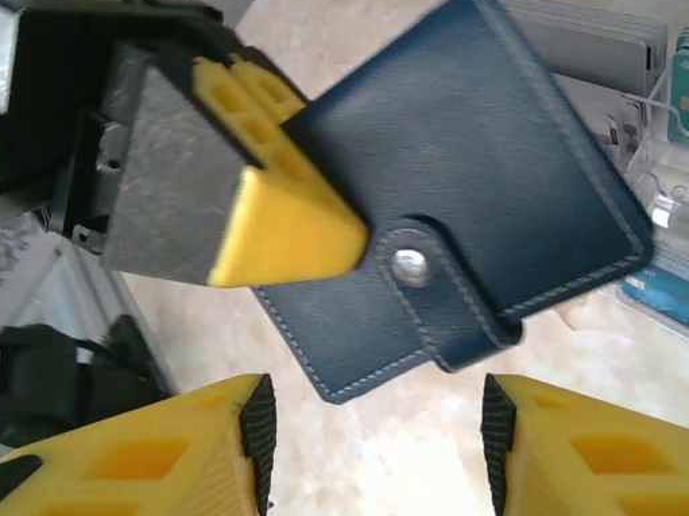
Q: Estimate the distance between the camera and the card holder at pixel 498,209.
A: 127 millimeters
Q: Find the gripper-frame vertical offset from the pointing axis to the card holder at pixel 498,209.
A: Up by 15 millimeters
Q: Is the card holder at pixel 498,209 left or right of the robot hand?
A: Right
